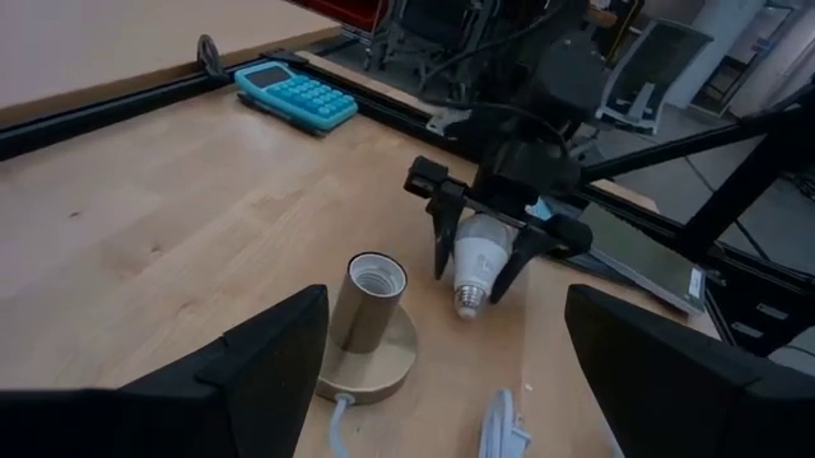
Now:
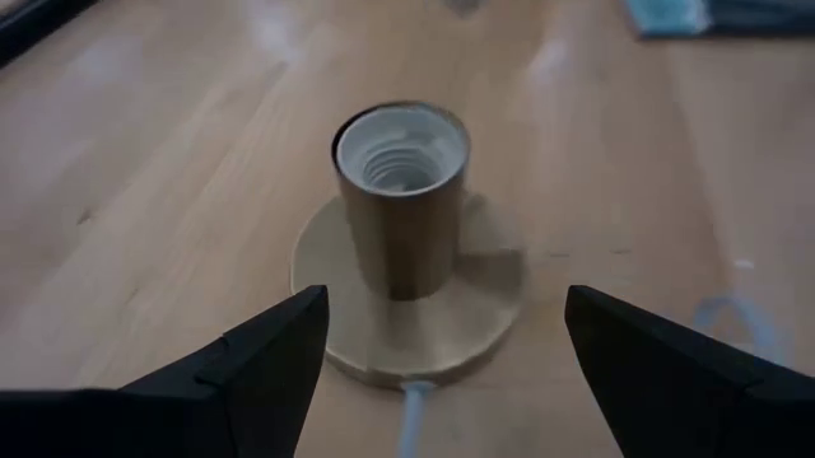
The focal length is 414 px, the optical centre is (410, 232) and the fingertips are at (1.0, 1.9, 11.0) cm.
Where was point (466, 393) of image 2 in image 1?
[369, 412]
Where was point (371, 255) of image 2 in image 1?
[343, 321]
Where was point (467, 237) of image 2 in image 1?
[391, 329]
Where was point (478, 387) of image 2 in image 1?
[376, 411]
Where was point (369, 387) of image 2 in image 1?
[315, 395]
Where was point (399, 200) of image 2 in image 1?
[369, 296]
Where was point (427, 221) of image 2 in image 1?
[377, 310]
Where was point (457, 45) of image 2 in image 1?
[411, 217]
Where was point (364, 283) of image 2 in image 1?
[330, 337]
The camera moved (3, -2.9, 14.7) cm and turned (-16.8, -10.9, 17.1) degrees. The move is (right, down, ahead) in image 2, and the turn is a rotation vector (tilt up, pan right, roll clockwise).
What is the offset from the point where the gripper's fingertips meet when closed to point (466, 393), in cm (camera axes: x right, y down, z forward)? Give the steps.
Match in image 1: (369, 412)
Lens distortion: small
Without the rotation = (369, 412) rotated by (16.8, 10.9, -17.1) degrees = (481, 275)
Shift in y = 275 − 393 = -118 px
Pixels from centre = 275 − 232 = 43 px
Depth = (focal length × move down − pixels from centre × move ahead) ÷ shift = (414 × (-2.9) − 43 × 14.7) ÷ (-118) = (-1200.6 − 632.1) ÷ (-118) = -1832.7 ÷ (-118) = 15.5 cm
Right of the camera = (x − centre x) × depth ÷ focal length = (466 − 410) × 15.5 ÷ 414 = 2.1 cm
Down from the camera = (y − centre y) × depth ÷ focal length = (393 − 232) × 15.5 ÷ 414 = 6.0 cm
Offset = (right, down, depth) − fingertips = (2.1, 6.0, 15.5) − (1.0, 1.9, 11.0) = (1.1, 4.1, 4.5) cm
Is that point where the fingertips would close? no
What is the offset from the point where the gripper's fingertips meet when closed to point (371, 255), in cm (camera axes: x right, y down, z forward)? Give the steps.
Match in image 1: (343, 321)
Lens distortion: small
Without the rotation = (343, 321) rotated by (16.8, 10.9, -17.1) degrees = (433, 203)
Shift in x = 433 − 371 = 62 px
Pixels from centre = 433 − 410 = 23 px
Depth = (focal length × move right − pixels from centre × move ahead) ÷ shift = (414 × 3 − 23 × 14.7) ÷ 62 = (1242 − 338.1) ÷ 62 = 903.9 ÷ 62 = 14.6 cm
Right of the camera = (x − centre x) × depth ÷ focal length = (371 − 410) × 14.6 ÷ 414 = -1.4 cm
Down from the camera = (y − centre y) × depth ÷ focal length = (255 − 232) × 14.6 ÷ 414 = 0.8 cm
Offset = (right, down, depth) − fingertips = (-1.4, 0.8, 14.6) − (1.0, 1.9, 11.0) = (-2.4, -1.1, 3.6) cm
Is that point where the fingertips would close? no
